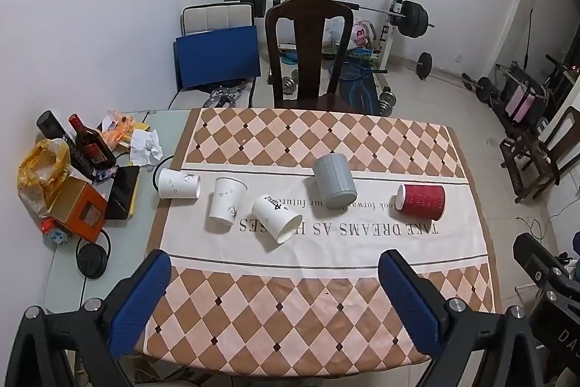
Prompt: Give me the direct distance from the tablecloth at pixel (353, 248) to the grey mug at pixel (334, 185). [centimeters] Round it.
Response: About 15 cm

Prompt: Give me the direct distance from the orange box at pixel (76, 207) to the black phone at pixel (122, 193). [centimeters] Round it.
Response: About 15 cm

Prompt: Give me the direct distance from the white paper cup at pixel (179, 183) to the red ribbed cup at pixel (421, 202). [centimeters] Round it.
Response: About 58 cm

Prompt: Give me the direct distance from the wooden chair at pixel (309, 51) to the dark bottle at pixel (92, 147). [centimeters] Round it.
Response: About 104 cm

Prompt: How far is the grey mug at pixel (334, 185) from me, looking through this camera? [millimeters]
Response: About 537 mm

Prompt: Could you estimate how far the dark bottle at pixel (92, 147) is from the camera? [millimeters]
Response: About 568 mm

